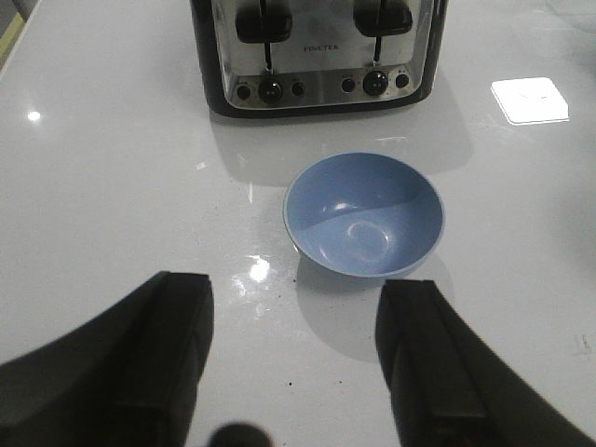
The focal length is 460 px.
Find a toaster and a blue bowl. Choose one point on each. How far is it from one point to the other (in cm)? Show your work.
Toaster: at (277, 58), depth ≈ 48.0 cm
Blue bowl: at (363, 214), depth ≈ 43.9 cm
Difference in the image plane ≈ 18.4 cm
Depth difference = 48.0 − 43.9 = 4.1 cm
Distance = √(difference in the image plane² + depth difference²) = √(18.4² + 4.1²) = 18.9 cm
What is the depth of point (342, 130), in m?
0.533
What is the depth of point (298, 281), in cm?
40.8
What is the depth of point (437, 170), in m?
0.489
